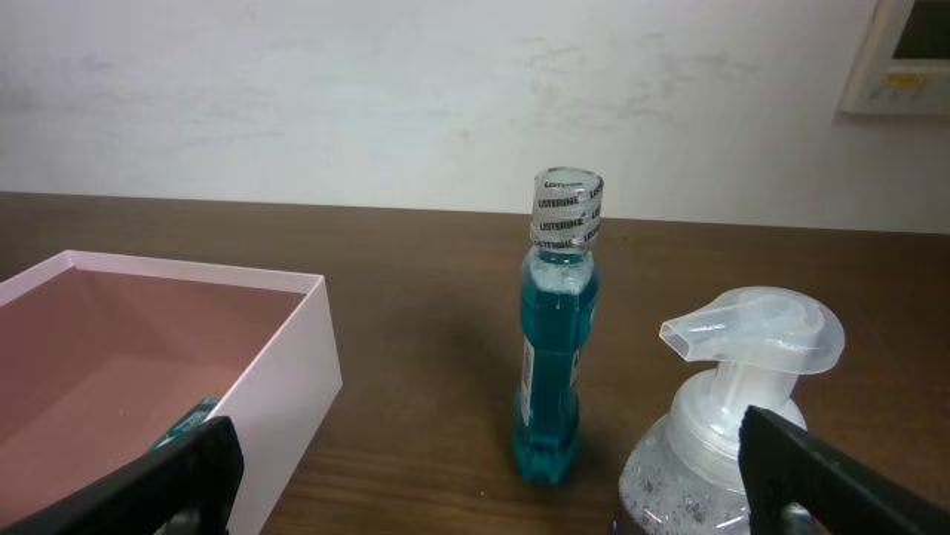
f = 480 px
<question>With equal real widths, which would appear narrower in the image: the blue mouthwash bottle at pixel [558, 268] or the small bottle at pixel [763, 329]?
a. the small bottle
b. the blue mouthwash bottle</question>
<answer>b</answer>
<question>If this photo were cropped to just its left half, would most of the white box at pixel [134, 333] survive the crop?
a. yes
b. no</question>
<answer>a</answer>
<question>Suppose a depth sensor read the blue mouthwash bottle at pixel [558, 268] as exactly as far away as the small bottle at pixel [763, 329], and the reading for the small bottle at pixel [763, 329] was accurate. Was the reading for the blue mouthwash bottle at pixel [558, 268] too low or too high?
a. too low
b. too high</question>
<answer>a</answer>
<question>Listing them right to left as the camera sees them, which should I name first, the small bottle at pixel [763, 329] or the blue mouthwash bottle at pixel [558, 268]?
a. the small bottle
b. the blue mouthwash bottle</question>
<answer>a</answer>
<question>To stop the small bottle at pixel [763, 329] from being pushed sideways into the blue mouthwash bottle at pixel [558, 268], which side of the small bottle at pixel [763, 329] should a stopper go on, right or left, as the camera sees it?
a. left
b. right</question>
<answer>a</answer>
